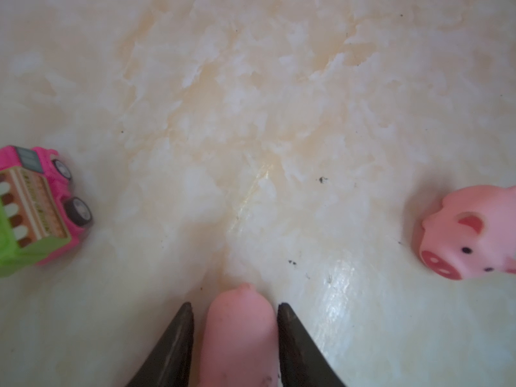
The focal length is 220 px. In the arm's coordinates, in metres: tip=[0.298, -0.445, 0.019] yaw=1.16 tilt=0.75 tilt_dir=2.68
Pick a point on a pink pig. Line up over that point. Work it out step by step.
Pink pig: pixel (240, 334)
Going straight down, the gripper lands at: (234, 314)
Offset right in the image ≈ 0.001 m
Offset up in the image ≈ -0.004 m
Image right, in the arm's axes = (cos(yaw), sin(yaw)) = (cos(1.16), sin(1.16)) = (0.399, 0.917)
Image up, in the arm's axes = (-sin(yaw), cos(yaw)) = (-0.917, 0.399)
Move = offset right * image right + offset up * image up = 0.001 * (0.399, 0.917) + (-0.004) * (-0.917, 0.399) = (0.004, -0.001) m
Target = tip + move = (0.298, -0.445) + (0.004, -0.001) = (0.302, -0.446) m
Distance to move = sqrt(0.004^2 + (-0.001)^2) = 0.004 m
Lined up before the move (within 0.02 m)? 0.004 < 0.02, so yes
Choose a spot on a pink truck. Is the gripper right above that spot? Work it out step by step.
Pink truck: pixel (19, 211)
Going straight down, the gripper lands at: (234, 314)
Offset right in the image ≈ -0.076 m
Offset up in the image ≈ 0.036 m
Image right, in the arm's axes = (cos(yaw), sin(yaw)) = (cos(1.16), sin(1.16)) = (0.399, 0.917)
Image up, in the arm's axes = (-sin(yaw), cos(yaw)) = (-0.917, 0.399)
Move = offset right * image right + offset up * image up = -0.076 * (0.399, 0.917) + 0.036 * (-0.917, 0.399) = (-0.063, -0.055) m
Target = tip + move = (0.298, -0.445) + (-0.063, -0.055) = (0.235, -0.500) m
Distance to move = sqrt((-0.063)^2 + (-0.055)^2) = 0.084 m
Lined up (within 0.02 m)? 0.084 >= 0.02, so no
